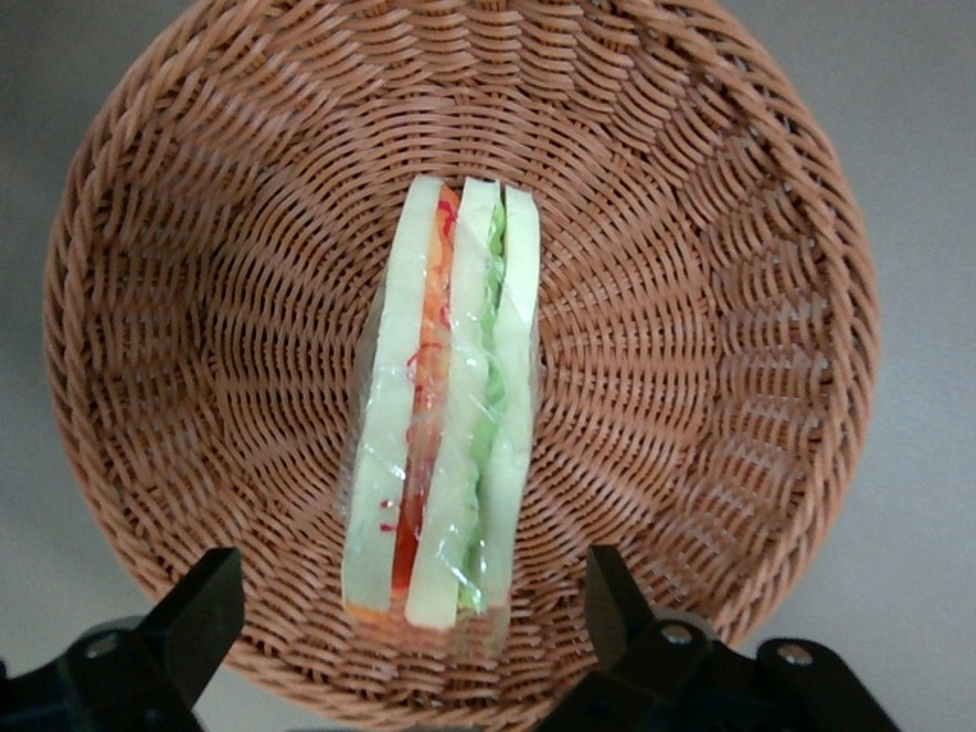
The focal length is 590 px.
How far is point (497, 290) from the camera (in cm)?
19.5
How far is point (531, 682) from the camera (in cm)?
24.0
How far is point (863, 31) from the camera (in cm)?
22.7
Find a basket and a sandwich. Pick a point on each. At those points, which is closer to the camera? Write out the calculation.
Basket: pixel (734, 305), depth: about 23.1 cm
Sandwich: pixel (443, 412), depth: about 16.8 cm
Comparison: 16.8 < 23.1
Answer: sandwich
